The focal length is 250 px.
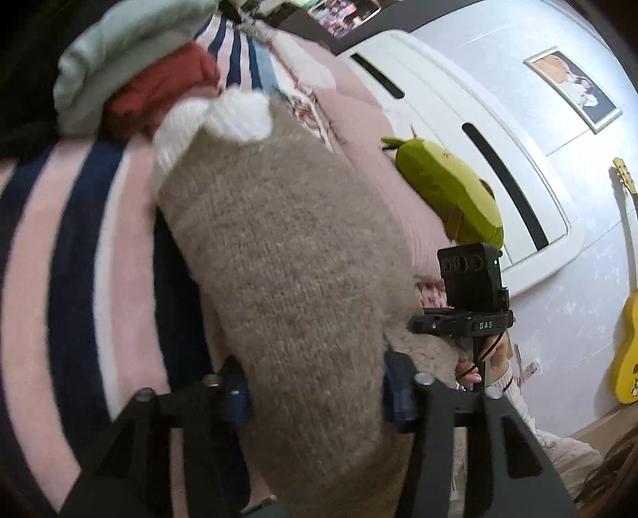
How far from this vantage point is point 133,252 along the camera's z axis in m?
0.126

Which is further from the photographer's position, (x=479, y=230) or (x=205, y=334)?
(x=479, y=230)

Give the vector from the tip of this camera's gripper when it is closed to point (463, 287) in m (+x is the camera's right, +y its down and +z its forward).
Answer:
(0.174, -0.012, 0.125)

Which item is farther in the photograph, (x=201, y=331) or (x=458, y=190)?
(x=458, y=190)

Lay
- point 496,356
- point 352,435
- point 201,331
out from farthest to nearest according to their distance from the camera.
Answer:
point 496,356 → point 201,331 → point 352,435

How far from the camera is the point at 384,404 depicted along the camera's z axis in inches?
3.03

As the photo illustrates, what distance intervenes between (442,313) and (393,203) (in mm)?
281

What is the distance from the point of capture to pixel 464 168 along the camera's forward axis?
48.7 cm

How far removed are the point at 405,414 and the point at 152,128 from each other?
26.6 cm

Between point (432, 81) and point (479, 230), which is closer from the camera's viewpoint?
point (479, 230)

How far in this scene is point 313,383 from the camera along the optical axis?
75 millimetres

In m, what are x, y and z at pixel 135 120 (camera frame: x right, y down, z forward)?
(-0.149, -0.122, 0.131)

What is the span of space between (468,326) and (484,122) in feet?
3.009

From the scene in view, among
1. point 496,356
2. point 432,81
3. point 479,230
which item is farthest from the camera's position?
point 432,81

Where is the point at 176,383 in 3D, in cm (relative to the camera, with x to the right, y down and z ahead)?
(-7.8, 6.3, 10.8)

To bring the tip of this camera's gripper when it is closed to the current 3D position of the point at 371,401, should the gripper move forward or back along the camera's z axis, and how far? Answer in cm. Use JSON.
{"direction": "back", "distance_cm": 5.5}

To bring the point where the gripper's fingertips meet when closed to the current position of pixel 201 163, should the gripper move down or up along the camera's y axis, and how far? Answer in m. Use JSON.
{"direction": "up", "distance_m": 0.087}

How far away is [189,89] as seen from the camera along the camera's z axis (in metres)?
0.168

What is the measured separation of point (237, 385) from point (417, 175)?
576 millimetres

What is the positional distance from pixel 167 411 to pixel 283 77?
2.749ft

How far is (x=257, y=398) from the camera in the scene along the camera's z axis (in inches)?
3.09

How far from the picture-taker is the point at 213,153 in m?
0.103

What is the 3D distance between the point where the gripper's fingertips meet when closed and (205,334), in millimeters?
70

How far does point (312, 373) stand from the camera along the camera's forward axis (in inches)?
3.00

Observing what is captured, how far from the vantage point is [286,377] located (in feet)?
0.251

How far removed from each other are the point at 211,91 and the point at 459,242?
0.587 m

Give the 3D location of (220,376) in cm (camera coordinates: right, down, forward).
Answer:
(-3.6, 4.0, 8.0)
